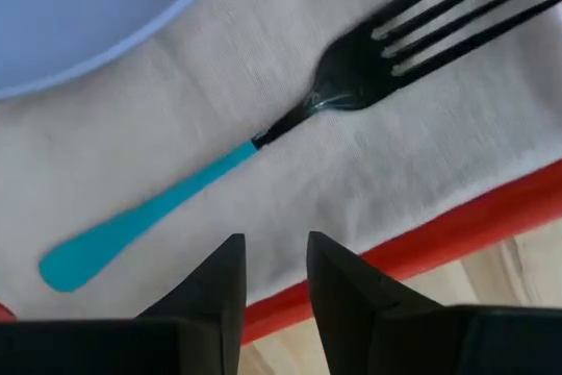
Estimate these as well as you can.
For the fingers to point straight at the tan napkin seen at (425,135), how much horizontal and vertical travel is needed (cm)? -> 5.4 cm right, 3.2 cm up
How far off is the fork seen at (153,213) from the hand's fingertips (cm)? -> around 5.4 cm
In the direction the gripper is pointing, how far off is the tan napkin seen at (425,135) (cm)? -> around 2.2 cm
